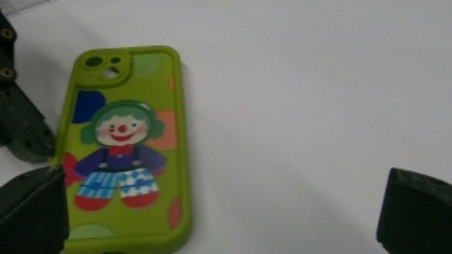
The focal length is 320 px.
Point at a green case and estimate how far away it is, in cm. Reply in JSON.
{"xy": [121, 156], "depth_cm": 17.6}
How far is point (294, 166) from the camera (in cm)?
18.1
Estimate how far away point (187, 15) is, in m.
0.28
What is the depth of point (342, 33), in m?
0.26
